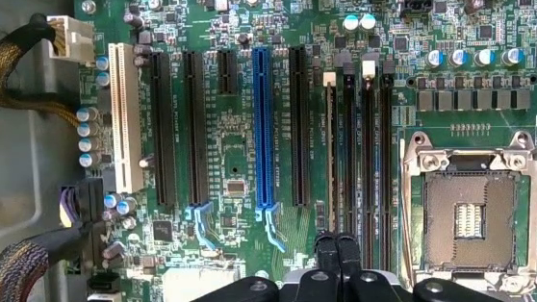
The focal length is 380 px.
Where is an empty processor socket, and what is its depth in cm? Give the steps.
Pixel: (470, 217)
Edges: (472, 172), (472, 268)
Size in the image = 268 − 172 = 96 px
Physical size ≈ 5.6 cm
Distance = focal length × physical size ÷ size in the image = 380 × 5.6 ÷ 96 = 22.2 cm
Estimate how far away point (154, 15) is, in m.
0.223
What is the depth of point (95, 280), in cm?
23.2
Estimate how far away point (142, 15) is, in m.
0.223
